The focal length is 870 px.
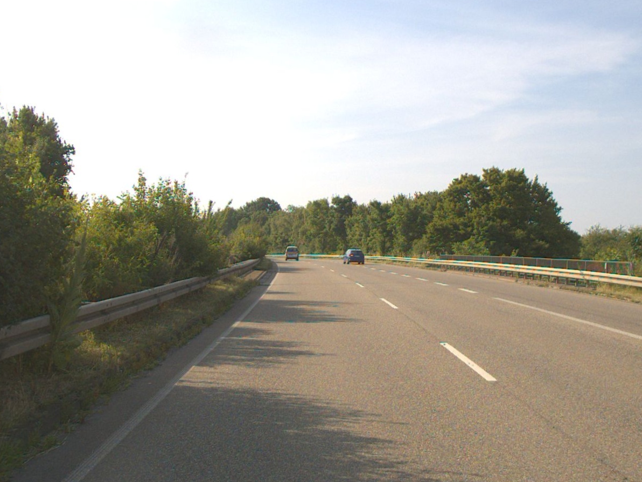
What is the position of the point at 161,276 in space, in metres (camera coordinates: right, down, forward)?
(-3.03, 0.64, 16.64)

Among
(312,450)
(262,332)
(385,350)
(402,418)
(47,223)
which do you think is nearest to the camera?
(312,450)

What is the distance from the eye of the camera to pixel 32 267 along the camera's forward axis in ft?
25.0

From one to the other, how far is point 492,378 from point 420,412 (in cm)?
243

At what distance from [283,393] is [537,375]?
3371mm

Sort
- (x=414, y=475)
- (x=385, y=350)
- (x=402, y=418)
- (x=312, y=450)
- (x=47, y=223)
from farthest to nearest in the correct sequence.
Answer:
1. (x=385, y=350)
2. (x=402, y=418)
3. (x=47, y=223)
4. (x=312, y=450)
5. (x=414, y=475)

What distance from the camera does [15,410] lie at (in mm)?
6901

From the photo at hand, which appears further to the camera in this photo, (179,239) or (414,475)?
(179,239)

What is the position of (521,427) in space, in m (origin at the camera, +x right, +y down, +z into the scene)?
(1.74, 1.54, 7.51)

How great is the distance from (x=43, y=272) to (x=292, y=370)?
4004 millimetres

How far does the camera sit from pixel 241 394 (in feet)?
29.9

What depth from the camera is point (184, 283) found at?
18239 mm

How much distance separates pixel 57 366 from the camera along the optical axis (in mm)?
9179

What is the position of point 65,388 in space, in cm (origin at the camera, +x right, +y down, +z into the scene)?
(-240, 132, 824)

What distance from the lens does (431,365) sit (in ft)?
37.3

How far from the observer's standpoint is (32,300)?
7.89 meters

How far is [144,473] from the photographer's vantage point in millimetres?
5985

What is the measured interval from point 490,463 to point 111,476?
2.63m

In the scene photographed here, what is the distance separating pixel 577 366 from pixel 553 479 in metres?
5.78

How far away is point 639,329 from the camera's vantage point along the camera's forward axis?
16966mm

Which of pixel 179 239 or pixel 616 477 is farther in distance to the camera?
pixel 179 239

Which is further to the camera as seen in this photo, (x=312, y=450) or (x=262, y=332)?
(x=262, y=332)

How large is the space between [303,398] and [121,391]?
1.93m
